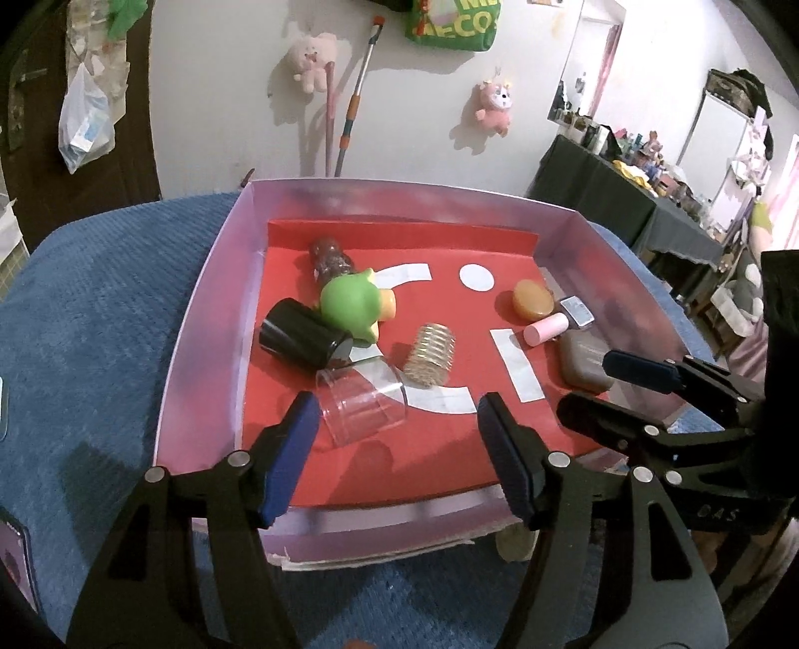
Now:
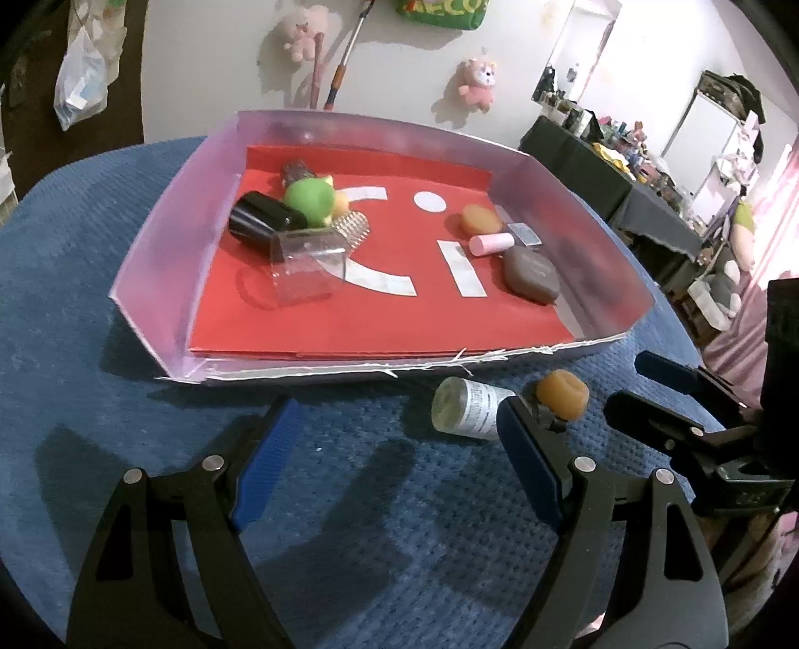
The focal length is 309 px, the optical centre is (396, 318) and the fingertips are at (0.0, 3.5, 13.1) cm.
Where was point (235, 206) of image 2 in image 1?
[267, 319]
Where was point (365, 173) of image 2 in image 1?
[403, 247]
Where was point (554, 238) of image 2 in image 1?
[603, 306]
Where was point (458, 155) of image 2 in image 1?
[500, 217]
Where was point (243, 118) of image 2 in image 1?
[260, 188]
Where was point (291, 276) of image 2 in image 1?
[344, 411]
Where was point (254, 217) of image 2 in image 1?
[292, 339]
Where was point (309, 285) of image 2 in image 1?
[364, 418]
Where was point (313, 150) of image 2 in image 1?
[344, 225]
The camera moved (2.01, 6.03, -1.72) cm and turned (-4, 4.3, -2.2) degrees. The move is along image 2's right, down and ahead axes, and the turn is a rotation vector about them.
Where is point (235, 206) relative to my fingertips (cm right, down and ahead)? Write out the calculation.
Match in image 1: (267, 319)
Lens distortion: too large to triangulate
Estimated depth: about 16.8 cm
Right of the camera: about -10.2 cm
Down from the camera: about -7.1 cm
From the fingertips = (right, down, depth) - fingertips = (-10.2, -7.1, 16.8) - (0.0, 3.5, 13.1) = (-10.2, -10.6, 3.7) cm
Between the fingers? no
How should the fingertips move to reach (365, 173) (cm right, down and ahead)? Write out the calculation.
Match in image 1: (403, 247)
Lens distortion: too large to triangulate
Estimated depth: about 27.5 cm
Right of the camera: about -3.0 cm
Down from the camera: about -14.1 cm
From the fingertips = (right, down, depth) - fingertips = (-3.0, -14.1, 27.5) - (0.0, 3.5, 13.1) = (-3.0, -17.6, 14.4) cm
Between the fingers? no
